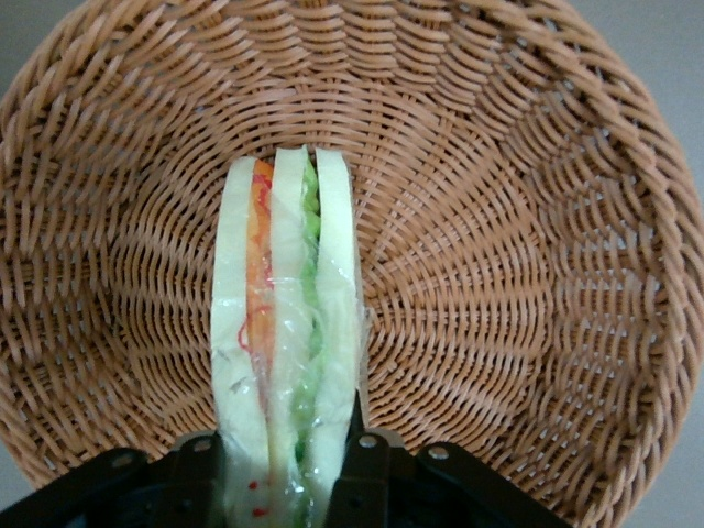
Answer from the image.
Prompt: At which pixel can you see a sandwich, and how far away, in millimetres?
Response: [285, 319], 122 millimetres

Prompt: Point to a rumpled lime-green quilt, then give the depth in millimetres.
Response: I'd need a view that shows the rumpled lime-green quilt, and this one doesn't.

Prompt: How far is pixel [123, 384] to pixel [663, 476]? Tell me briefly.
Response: 287 millimetres

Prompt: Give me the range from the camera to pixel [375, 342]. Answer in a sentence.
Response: I'd estimate 213 millimetres.

